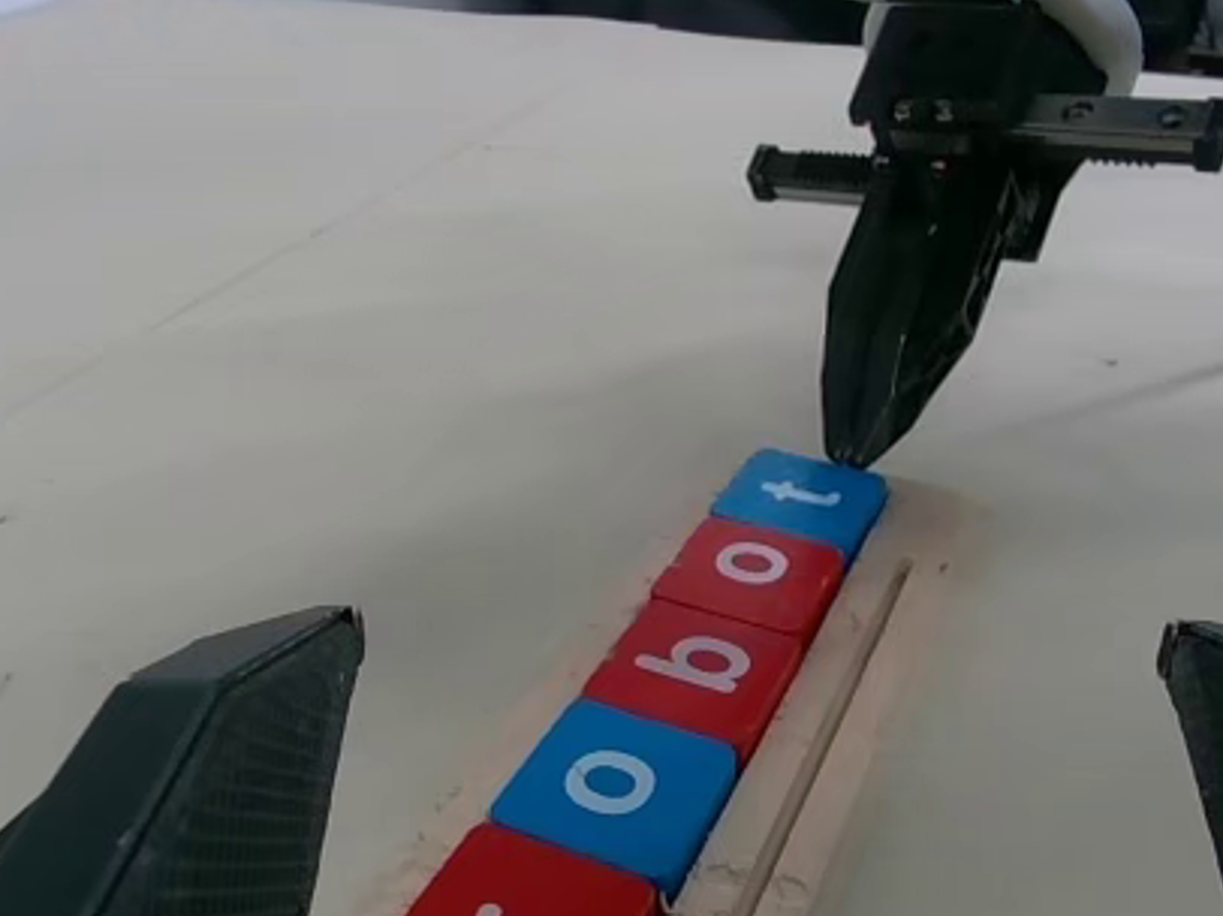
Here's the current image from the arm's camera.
(1) I need the width of the blue block at (625, 787).
[A] 26.3 centimeters [B] 6.2 centimeters [C] 12.7 centimeters [D] 3.0 centimeters
Solution: [D]
(2) How far away does the blue block at (625, 787) sit from the point where this was shot?
[A] 17.7 centimeters [B] 4.1 centimeters [C] 2.0 centimeters [D] 8.6 centimeters
Solution: [A]
